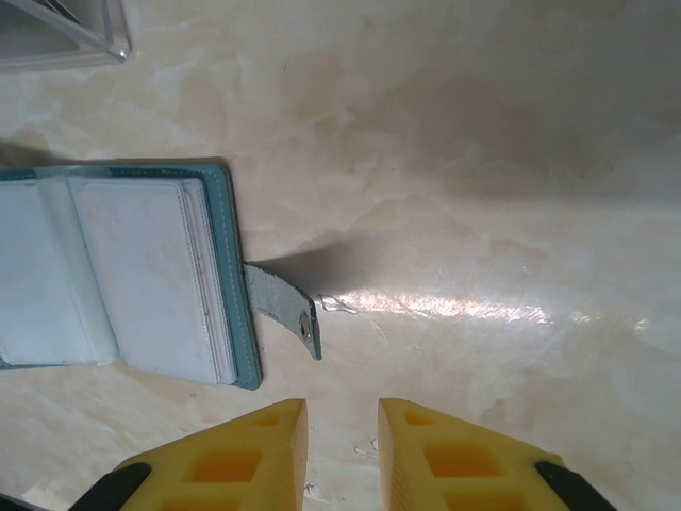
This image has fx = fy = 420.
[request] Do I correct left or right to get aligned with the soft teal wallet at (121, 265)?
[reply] Left.
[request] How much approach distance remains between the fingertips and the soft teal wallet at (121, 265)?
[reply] Around 9.7 cm.
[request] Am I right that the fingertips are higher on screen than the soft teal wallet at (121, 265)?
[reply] No.
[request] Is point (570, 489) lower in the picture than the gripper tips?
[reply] Yes.
